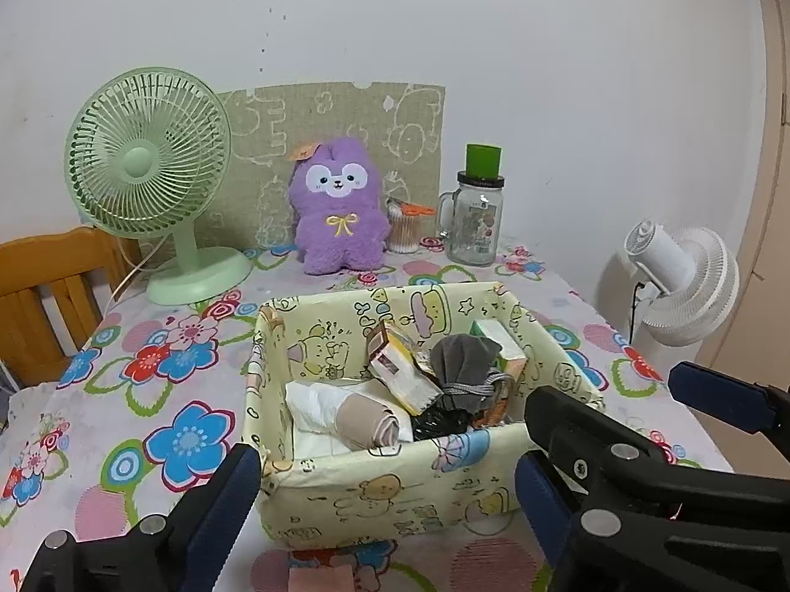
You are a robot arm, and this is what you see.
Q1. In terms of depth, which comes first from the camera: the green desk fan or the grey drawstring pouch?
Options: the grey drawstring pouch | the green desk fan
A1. the grey drawstring pouch

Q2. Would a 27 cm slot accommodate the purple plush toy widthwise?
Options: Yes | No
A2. Yes

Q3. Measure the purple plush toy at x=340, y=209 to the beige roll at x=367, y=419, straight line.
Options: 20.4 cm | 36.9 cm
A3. 36.9 cm

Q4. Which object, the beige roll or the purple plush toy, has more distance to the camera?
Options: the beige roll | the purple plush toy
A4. the purple plush toy

